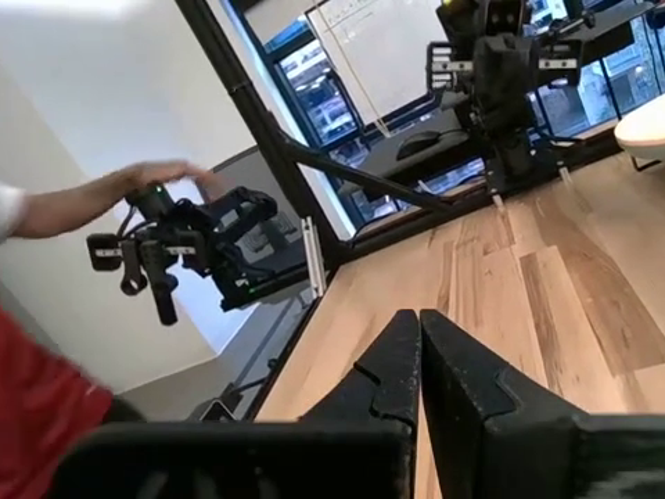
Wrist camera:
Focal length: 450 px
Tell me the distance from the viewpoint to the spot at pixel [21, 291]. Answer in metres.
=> around 3.28 meters
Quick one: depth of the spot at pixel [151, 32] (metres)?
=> around 3.16 meters
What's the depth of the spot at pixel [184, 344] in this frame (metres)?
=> around 3.20 meters
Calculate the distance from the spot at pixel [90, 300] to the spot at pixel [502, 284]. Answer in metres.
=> around 3.28 meters
